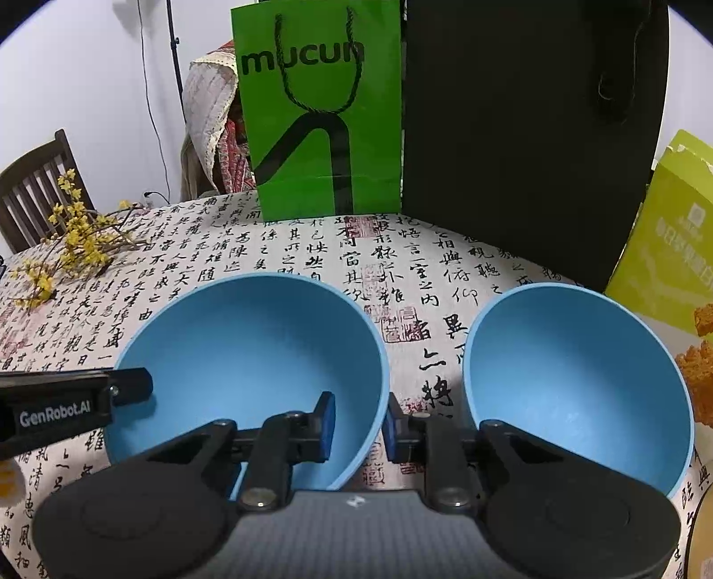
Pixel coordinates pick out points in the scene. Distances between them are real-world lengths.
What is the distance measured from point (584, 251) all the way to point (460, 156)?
0.160m

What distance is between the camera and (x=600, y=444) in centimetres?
16.6

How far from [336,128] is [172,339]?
0.894ft

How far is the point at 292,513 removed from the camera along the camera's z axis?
5.2 cm

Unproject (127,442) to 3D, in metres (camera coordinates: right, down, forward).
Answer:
(-0.114, 0.060, 0.127)

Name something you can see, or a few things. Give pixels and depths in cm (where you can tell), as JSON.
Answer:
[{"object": "black bag", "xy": [526, 134], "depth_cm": 24.2}, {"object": "yellow-green snack box", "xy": [669, 250]}, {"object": "green paper bag", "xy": [321, 116], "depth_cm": 30.4}]

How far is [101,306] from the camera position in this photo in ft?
0.986

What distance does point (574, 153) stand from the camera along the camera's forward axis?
224mm

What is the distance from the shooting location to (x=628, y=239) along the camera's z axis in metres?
0.233

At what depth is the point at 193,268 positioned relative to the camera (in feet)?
1.101

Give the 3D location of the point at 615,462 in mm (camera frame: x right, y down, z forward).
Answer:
(165, 90, 151)

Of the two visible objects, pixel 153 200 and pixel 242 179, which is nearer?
pixel 242 179

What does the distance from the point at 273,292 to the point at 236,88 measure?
0.758 meters

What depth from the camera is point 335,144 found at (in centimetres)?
33.1

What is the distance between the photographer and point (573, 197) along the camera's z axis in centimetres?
25.0

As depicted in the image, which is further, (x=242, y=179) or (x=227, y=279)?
(x=242, y=179)

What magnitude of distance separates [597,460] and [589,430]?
2.3cm

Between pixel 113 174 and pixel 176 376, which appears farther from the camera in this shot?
pixel 113 174
